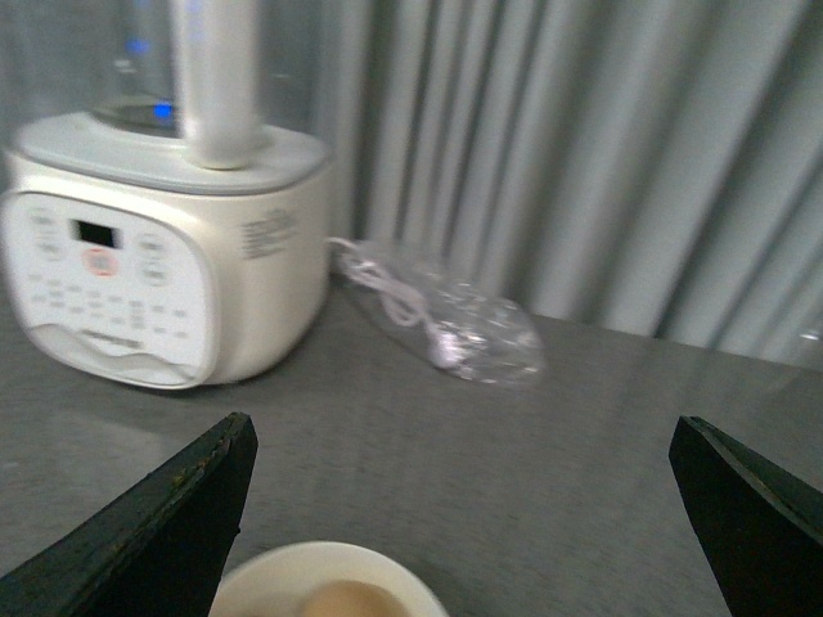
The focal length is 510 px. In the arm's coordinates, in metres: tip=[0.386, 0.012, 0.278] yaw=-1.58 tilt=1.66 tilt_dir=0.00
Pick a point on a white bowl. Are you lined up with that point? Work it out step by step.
White bowl: pixel (273, 584)
Going straight down, the gripper lands: below the picture
Gap right in the picture ≈ -0.055 m
Gap up in the picture ≈ 0.083 m
Picture right, in the arm's axes = (cos(yaw), sin(yaw)) = (cos(-1.58), sin(-1.58)) = (-0.009, -1.000)
Picture up, in the arm's axes = (-sin(yaw), cos(yaw)) = (1.000, -0.009)
Move = gap right · picture right + gap up · picture up = -0.055 · (-0.009, -1.000) + 0.083 · (1.000, -0.009) = (0.083, 0.054) m
New position = tip + move = (0.386, 0.012) + (0.083, 0.054) = (0.469, 0.066) m
Length of the move = √(0.083² + 0.054²) = 0.099 m
Lined up (within 0.02 m)? 0.099 ≥ 0.02, so no
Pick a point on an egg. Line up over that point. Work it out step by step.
Egg: pixel (341, 598)
Going straight down, the gripper lands: below the picture
Gap right in the picture ≈ -0.022 m
Gap up in the picture ≈ 0.075 m
Picture right, in the arm's axes = (cos(yaw), sin(yaw)) = (cos(-1.58), sin(-1.58)) = (-0.009, -1.000)
Picture up, in the arm's axes = (-sin(yaw), cos(yaw)) = (1.000, -0.009)
Move = gap right · picture right + gap up · picture up = -0.022 · (-0.009, -1.000) + 0.075 · (1.000, -0.009) = (0.075, 0.021) m
New position = tip + move = (0.386, 0.012) + (0.075, 0.021) = (0.461, 0.033) m
Length of the move = √(0.075² + 0.021²) = 0.078 m
Already lined up (within 0.02 m)? 0.078 ≥ 0.02, so no
